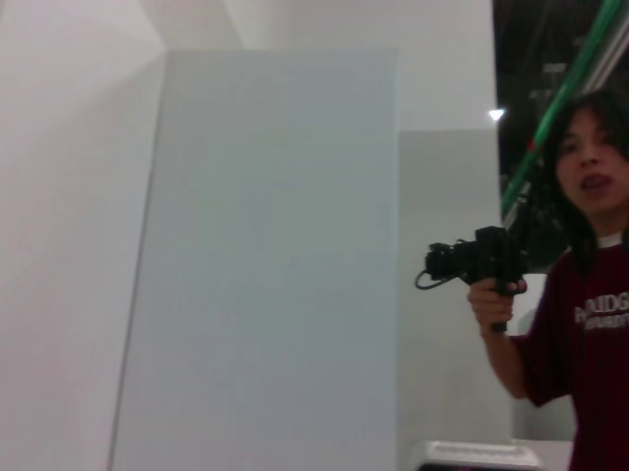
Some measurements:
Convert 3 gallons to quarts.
12 quarts

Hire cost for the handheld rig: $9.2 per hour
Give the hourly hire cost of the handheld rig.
$9.2 per hour

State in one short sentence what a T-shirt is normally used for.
It is worn to cover the upper body.

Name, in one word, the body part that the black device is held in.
Hand

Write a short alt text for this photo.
Person holding a black handheld device beside pale panels

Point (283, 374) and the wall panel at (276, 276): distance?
A string stretched from point (283, 374) to the wall panel at (276, 276) would measure 146 millimetres.

